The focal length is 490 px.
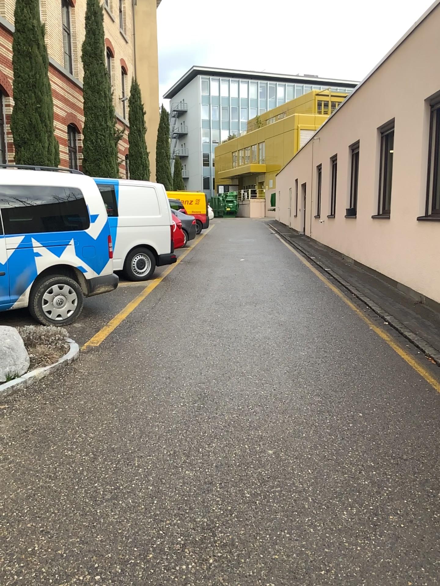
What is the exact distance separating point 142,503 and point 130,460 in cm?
43

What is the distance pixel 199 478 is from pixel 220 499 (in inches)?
8.7

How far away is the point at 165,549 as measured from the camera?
2.17 m

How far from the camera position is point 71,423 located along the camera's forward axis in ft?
11.0

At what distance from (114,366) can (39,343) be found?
28.3 inches

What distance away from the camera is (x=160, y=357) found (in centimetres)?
466

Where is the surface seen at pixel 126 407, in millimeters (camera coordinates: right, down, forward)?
(-687, 894, 3604)

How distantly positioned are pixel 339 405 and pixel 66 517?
215 cm

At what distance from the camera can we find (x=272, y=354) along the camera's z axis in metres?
4.78

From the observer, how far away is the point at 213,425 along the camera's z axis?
336 cm

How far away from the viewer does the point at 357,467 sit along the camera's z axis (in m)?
2.87

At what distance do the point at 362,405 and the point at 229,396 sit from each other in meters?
1.02

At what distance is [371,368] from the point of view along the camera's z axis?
4.48 meters

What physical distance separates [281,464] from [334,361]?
6.28ft

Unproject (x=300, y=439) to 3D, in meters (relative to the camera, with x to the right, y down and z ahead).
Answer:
(0.53, 1.00, 3.19)

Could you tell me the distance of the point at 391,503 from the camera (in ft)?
8.30

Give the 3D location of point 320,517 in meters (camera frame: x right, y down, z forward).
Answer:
(0.50, 1.14, 2.41)

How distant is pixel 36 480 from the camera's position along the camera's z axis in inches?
105
